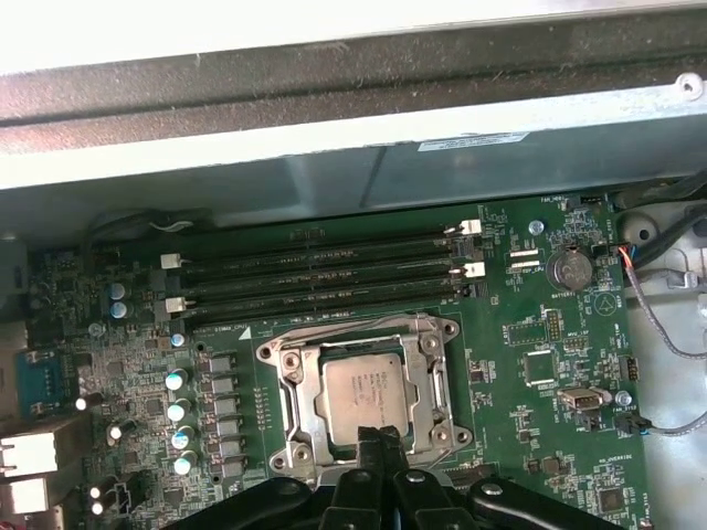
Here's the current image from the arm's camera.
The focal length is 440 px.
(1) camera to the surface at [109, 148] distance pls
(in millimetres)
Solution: about 72mm
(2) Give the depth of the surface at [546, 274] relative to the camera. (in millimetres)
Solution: about 227mm
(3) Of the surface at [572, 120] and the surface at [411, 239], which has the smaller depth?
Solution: the surface at [572, 120]
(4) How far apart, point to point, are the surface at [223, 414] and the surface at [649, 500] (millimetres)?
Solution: about 225mm
